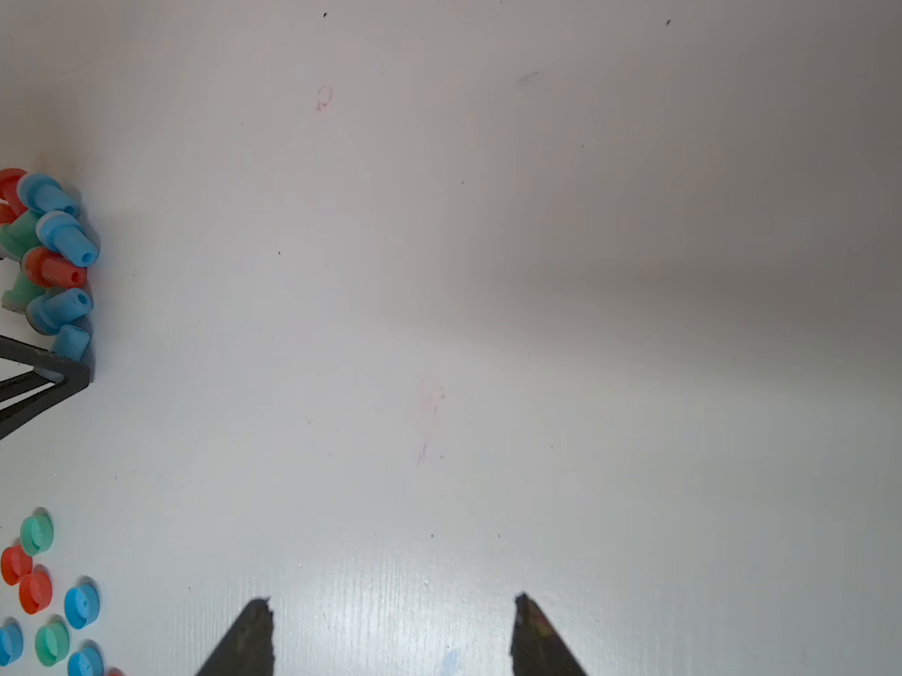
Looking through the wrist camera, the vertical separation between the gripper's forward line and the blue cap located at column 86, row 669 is 21.7 centimetres down.
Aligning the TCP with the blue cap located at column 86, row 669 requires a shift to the left.
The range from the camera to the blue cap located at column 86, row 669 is 30.7 centimetres.
